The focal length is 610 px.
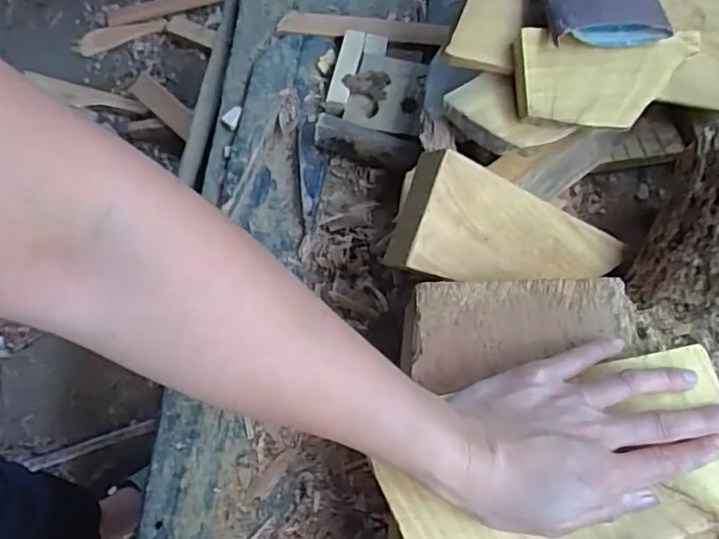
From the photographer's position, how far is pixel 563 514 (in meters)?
0.321

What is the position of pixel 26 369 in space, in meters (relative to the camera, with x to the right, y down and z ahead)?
(-0.650, 0.195, 1.193)

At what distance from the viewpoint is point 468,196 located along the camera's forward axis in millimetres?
469

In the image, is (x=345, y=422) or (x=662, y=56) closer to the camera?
(x=345, y=422)

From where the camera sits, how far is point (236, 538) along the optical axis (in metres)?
0.514

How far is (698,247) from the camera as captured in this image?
1.565ft

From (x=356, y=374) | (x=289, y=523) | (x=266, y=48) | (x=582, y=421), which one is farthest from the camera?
(x=266, y=48)

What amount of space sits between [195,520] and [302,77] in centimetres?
44.3

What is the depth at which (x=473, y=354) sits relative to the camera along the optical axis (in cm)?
40.4

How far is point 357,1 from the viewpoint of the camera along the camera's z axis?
0.714 m

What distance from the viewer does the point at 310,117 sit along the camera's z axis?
635 mm

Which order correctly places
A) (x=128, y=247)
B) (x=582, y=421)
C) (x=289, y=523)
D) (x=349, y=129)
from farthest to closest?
(x=349, y=129), (x=289, y=523), (x=582, y=421), (x=128, y=247)

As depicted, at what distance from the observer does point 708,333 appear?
430mm

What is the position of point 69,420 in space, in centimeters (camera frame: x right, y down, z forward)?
(-55.0, 28.6, 115.8)

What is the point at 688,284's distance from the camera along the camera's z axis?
0.466 m

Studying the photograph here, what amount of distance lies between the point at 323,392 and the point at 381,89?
427 millimetres

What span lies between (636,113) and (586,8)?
9.5 centimetres

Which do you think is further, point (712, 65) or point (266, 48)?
point (266, 48)

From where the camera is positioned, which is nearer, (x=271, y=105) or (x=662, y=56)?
(x=662, y=56)

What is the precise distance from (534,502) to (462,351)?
0.112 metres

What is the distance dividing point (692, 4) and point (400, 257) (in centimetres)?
36.9

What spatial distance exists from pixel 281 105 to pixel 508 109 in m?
0.239

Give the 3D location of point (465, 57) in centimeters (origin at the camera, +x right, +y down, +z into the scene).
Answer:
(9.2, -18.5, 53.2)
